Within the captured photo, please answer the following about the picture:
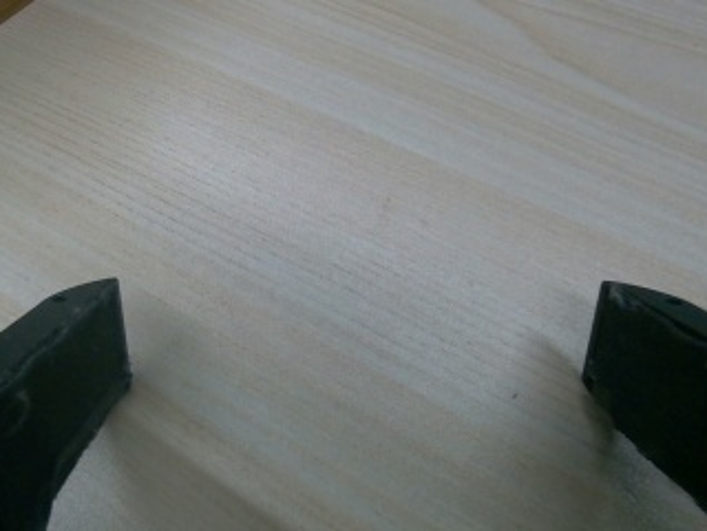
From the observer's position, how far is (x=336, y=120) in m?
0.13

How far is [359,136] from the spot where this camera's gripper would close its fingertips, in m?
0.04

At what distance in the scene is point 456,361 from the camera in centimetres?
10.0

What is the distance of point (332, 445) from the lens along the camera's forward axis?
0.298ft

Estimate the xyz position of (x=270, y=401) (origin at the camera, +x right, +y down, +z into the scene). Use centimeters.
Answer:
(-1.6, 2.7, 9.4)

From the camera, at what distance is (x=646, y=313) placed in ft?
0.24

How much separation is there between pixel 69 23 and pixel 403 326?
0.14m

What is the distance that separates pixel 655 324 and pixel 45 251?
119 mm

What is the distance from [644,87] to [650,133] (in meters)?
0.02

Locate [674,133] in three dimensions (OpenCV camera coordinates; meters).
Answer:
(0.084, -0.035, 0.133)

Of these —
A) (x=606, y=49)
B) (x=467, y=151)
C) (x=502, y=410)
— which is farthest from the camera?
(x=606, y=49)

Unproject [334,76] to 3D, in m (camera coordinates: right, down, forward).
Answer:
(-0.006, -0.054, 0.136)

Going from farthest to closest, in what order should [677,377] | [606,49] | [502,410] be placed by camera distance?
[606,49] → [502,410] → [677,377]

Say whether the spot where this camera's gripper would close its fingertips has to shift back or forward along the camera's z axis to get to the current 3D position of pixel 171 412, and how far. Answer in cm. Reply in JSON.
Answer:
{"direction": "back", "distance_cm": 2.2}

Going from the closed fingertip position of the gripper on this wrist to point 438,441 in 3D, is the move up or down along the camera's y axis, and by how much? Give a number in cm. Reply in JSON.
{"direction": "down", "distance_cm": 2.7}

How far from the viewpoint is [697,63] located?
14.7 cm

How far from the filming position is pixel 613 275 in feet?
0.37

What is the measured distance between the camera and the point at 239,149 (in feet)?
0.40

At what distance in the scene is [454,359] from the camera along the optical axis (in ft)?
0.33

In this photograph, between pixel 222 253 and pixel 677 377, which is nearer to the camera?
pixel 677 377

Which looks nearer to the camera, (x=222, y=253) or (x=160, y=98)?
(x=222, y=253)

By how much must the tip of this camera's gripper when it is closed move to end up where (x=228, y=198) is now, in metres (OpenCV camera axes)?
(-0.029, -0.023, 0.002)

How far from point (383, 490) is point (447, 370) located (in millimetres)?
26

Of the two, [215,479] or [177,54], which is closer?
[215,479]

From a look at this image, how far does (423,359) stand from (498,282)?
0.03 metres

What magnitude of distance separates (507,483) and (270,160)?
8.8 centimetres

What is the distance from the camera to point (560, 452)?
0.09m
